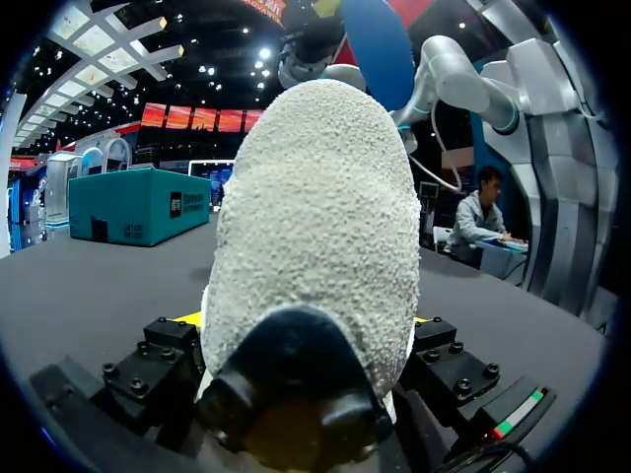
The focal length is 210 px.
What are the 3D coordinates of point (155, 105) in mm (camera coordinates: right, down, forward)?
(-4159, -3525, 3655)

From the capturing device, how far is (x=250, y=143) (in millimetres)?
64

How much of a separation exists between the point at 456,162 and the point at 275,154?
4700mm

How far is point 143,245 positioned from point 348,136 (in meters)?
0.392

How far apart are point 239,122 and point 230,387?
5.948 meters

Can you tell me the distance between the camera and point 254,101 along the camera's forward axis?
4.592 meters

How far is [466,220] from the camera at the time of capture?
1172mm

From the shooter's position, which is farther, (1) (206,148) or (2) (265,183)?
(1) (206,148)

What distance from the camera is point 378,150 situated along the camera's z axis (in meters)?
0.062

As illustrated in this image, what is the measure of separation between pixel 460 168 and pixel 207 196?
4438mm

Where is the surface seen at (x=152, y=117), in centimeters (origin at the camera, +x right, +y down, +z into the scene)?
(-418.2, -316.1, 371.7)

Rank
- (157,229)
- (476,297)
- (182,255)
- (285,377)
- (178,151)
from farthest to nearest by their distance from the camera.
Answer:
(178,151) > (157,229) > (182,255) > (476,297) > (285,377)

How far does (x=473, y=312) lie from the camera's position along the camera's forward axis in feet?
0.526

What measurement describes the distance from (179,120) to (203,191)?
5.507 metres

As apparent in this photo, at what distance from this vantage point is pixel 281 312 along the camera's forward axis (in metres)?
0.048

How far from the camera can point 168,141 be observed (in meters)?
4.105

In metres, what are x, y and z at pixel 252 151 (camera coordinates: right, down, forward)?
(-0.018, -0.028, 0.063)

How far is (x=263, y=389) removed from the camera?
41 mm

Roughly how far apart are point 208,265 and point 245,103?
5.723 meters

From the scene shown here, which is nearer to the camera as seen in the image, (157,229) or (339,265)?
(339,265)

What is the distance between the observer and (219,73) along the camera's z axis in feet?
11.597

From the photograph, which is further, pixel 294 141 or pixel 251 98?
pixel 251 98

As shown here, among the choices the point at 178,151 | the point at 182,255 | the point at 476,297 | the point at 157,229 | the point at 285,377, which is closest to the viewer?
the point at 285,377
